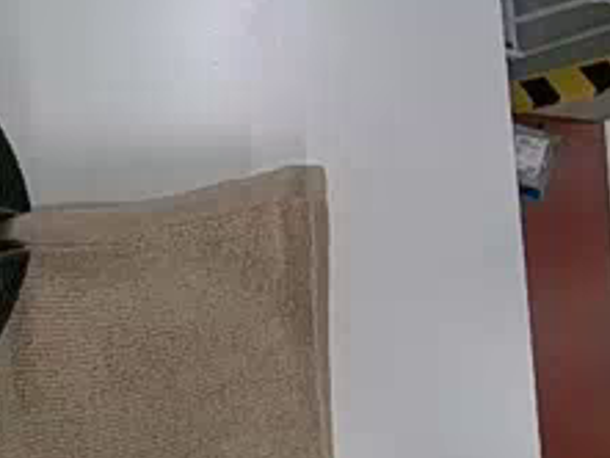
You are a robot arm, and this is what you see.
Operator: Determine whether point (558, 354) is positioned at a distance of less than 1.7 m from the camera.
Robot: no
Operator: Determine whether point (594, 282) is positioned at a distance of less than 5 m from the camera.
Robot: yes
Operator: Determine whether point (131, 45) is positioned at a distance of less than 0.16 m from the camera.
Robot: no
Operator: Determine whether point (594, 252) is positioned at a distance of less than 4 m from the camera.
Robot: yes
